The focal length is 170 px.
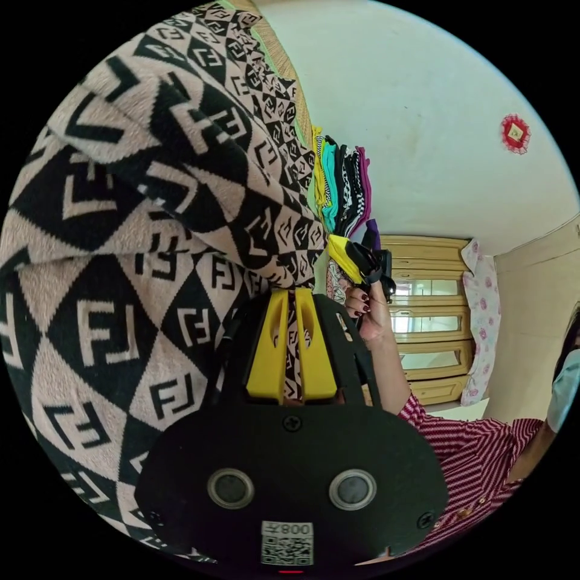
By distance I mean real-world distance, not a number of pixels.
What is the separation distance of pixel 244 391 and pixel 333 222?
691mm

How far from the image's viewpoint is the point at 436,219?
115.1 centimetres

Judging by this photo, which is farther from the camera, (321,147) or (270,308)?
(321,147)

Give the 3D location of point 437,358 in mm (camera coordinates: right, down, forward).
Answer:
(1794, 772, 1579)

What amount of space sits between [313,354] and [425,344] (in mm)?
2356

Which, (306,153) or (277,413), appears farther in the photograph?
(306,153)

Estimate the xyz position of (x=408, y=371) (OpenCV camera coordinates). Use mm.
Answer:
(1379, 899, 1662)

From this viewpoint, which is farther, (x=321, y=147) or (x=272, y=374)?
(x=321, y=147)

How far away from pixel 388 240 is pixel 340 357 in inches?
79.73

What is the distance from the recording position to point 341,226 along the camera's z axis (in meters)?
0.647

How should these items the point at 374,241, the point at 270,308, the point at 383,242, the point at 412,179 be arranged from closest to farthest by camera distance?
the point at 270,308, the point at 412,179, the point at 374,241, the point at 383,242

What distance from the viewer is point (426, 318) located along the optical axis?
5.684 feet

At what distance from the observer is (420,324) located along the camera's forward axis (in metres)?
1.749

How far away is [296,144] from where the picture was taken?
0.748ft

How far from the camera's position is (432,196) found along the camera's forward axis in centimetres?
85.3

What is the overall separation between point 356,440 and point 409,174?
1.228 m

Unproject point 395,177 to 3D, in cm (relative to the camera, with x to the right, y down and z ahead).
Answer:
(62.2, -72.8, 77.9)

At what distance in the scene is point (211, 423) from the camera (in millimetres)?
45

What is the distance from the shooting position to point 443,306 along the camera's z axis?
165.4 centimetres

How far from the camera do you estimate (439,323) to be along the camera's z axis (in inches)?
65.37

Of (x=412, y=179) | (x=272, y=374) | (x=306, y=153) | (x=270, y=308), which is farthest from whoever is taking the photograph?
(x=412, y=179)

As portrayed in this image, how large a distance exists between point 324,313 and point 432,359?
2397 mm

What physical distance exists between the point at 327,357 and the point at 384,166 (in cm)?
110.7
